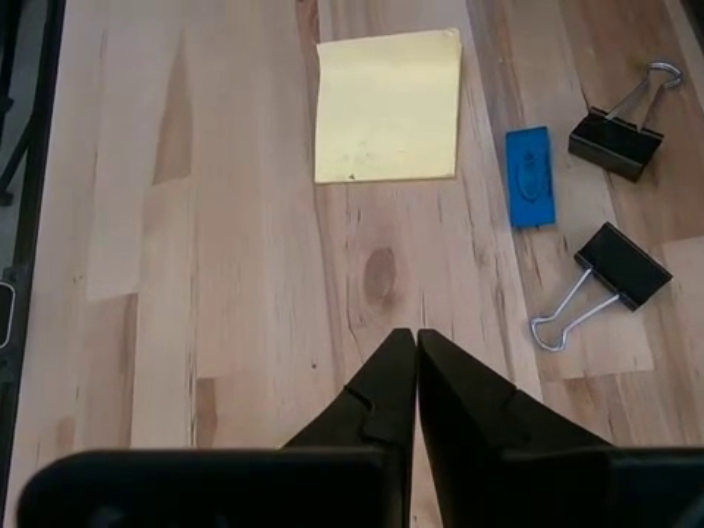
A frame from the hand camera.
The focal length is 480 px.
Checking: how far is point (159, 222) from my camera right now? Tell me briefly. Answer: 0.300 m, roughly.
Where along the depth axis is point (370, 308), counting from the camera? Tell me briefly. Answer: Somewhere near 0.232 m.
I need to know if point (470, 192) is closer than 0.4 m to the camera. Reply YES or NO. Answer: YES
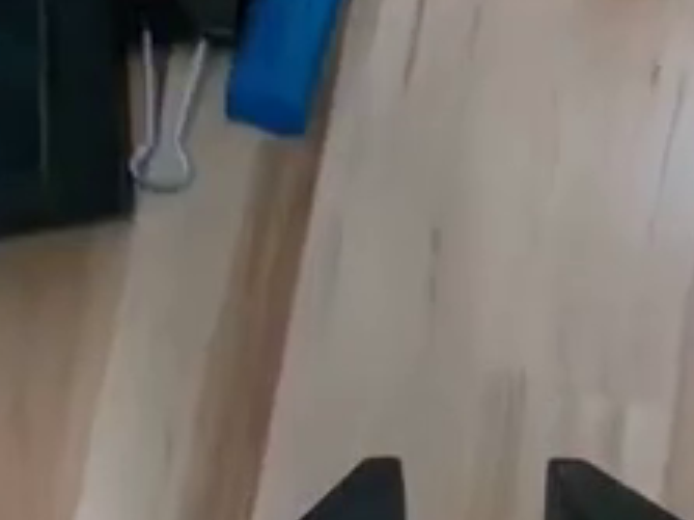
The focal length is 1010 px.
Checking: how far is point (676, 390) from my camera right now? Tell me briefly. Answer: 0.210 m, roughly.
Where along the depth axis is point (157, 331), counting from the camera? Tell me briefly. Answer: Somewhere near 0.246 m.
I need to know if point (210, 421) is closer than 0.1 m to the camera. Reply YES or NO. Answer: NO
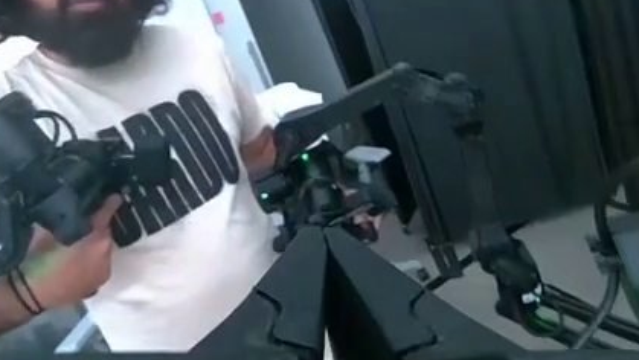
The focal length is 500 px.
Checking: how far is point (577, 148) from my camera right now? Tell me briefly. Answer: 2.287 m, roughly.
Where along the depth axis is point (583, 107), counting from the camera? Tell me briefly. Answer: Somewhere near 2.214 m.
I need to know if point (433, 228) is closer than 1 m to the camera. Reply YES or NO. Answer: NO
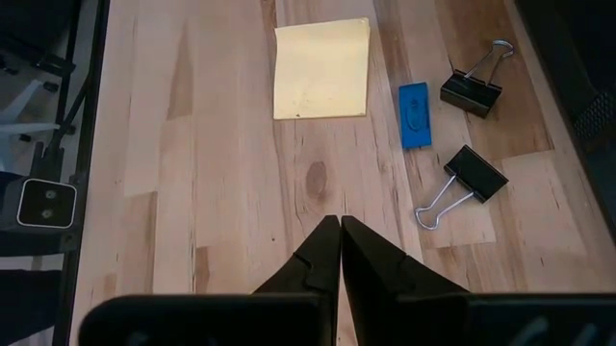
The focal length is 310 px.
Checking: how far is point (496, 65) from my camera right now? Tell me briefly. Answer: 0.209 m, roughly.
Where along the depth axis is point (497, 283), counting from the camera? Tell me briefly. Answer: Somewhere near 0.179 m.
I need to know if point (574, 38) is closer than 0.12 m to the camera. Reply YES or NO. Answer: NO
